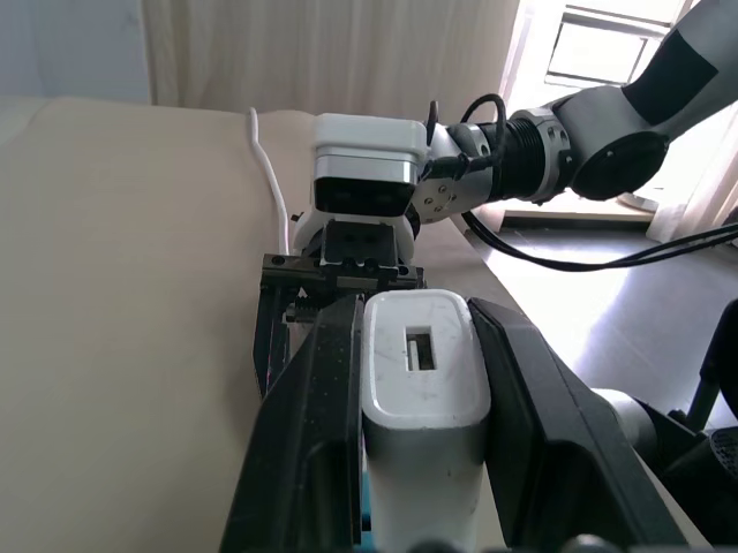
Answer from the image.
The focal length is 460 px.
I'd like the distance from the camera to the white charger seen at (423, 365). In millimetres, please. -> 83 mm.
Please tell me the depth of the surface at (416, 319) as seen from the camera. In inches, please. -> 3.5 in.
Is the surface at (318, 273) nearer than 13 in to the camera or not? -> Yep.
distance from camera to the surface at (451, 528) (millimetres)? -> 87 mm.
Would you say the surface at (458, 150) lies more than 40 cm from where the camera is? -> Nope.
